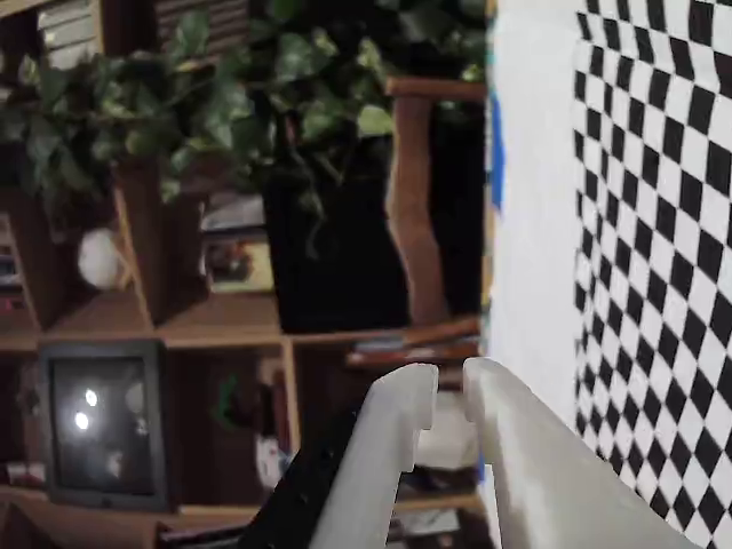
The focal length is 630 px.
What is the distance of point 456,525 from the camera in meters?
1.340

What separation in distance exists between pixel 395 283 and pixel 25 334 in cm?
119.5

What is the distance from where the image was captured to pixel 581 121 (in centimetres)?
38.1

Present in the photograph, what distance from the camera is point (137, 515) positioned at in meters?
1.487

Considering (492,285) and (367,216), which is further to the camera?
(367,216)

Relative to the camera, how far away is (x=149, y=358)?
4.786ft

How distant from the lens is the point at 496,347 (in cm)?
68.1

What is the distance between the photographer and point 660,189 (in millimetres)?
284

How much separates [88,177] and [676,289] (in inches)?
44.21

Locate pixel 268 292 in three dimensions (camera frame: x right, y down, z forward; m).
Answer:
(-0.373, 0.059, 1.610)

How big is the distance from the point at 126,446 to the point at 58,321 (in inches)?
17.81

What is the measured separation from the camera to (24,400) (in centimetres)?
164.1

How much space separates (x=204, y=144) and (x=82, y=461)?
99.0cm

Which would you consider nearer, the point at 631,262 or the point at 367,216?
the point at 631,262

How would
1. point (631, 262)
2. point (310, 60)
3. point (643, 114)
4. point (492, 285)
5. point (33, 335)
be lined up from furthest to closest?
point (33, 335)
point (310, 60)
point (492, 285)
point (631, 262)
point (643, 114)

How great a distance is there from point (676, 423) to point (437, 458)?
3.948ft

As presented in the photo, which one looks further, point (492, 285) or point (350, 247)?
point (350, 247)

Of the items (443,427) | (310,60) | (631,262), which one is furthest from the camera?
(443,427)

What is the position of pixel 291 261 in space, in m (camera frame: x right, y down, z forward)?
(-0.229, -0.016, 1.188)

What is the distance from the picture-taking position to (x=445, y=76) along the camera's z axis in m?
1.013

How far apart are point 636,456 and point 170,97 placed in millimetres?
995

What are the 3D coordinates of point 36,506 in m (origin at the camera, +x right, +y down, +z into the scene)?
(-1.236, 0.780, 1.549)

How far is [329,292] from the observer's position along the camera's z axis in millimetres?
1245
